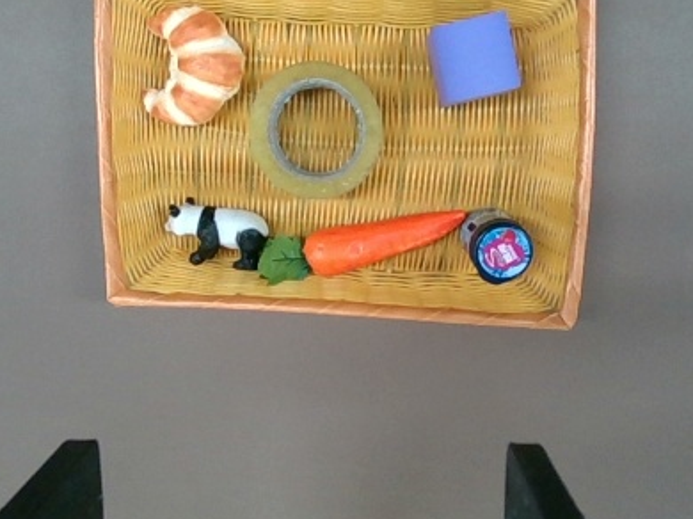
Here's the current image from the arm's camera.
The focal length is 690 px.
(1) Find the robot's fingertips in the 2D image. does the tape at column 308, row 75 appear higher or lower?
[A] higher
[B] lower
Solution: A
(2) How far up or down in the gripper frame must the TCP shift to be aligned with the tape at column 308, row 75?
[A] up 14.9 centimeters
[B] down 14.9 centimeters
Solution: A
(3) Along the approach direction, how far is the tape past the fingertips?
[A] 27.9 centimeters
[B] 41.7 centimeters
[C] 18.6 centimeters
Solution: B
